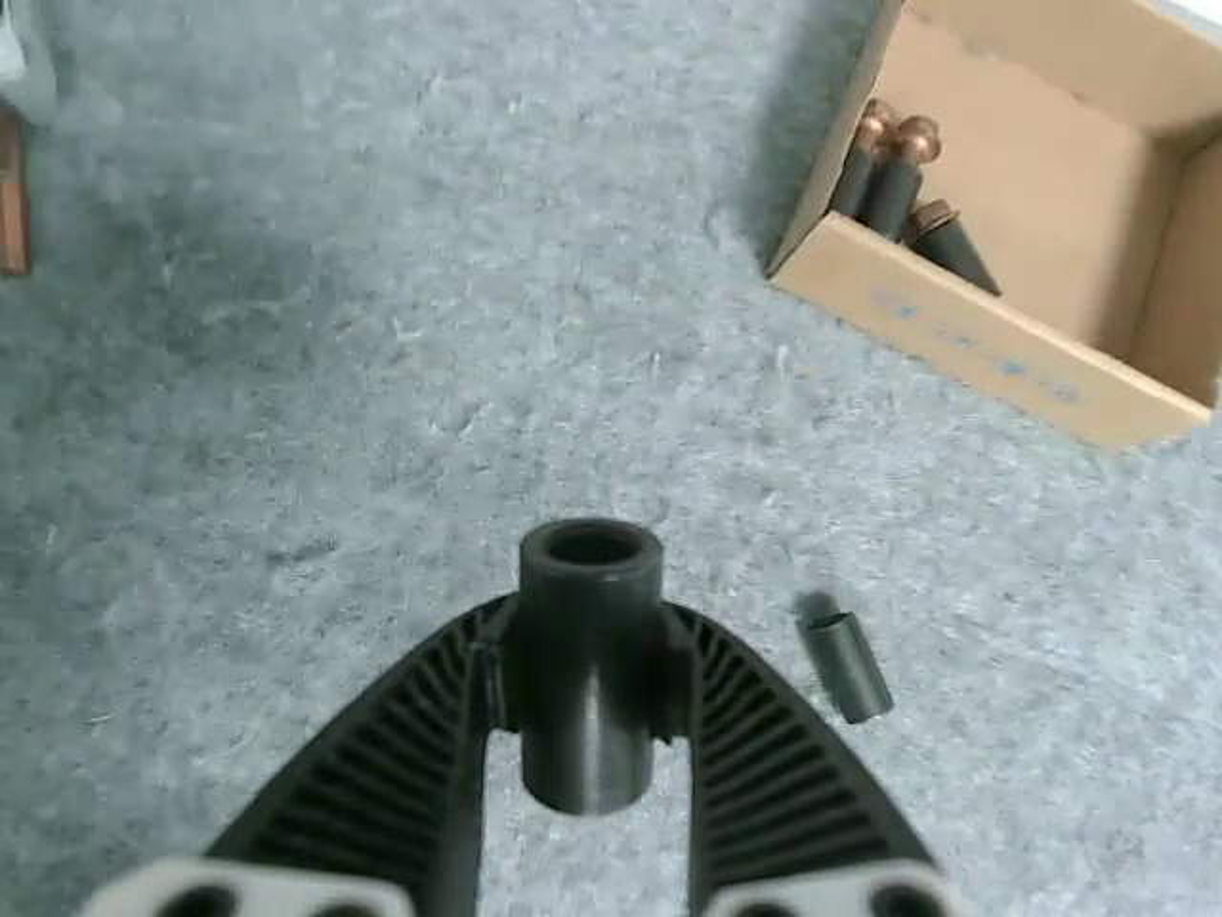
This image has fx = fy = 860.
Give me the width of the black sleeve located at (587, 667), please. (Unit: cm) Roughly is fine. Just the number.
3
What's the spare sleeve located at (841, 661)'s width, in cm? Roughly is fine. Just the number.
2
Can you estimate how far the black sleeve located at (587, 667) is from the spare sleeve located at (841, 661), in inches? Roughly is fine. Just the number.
8
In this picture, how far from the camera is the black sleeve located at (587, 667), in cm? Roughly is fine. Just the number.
11
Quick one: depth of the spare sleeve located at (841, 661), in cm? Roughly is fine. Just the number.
29
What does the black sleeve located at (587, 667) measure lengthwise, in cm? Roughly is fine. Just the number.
4
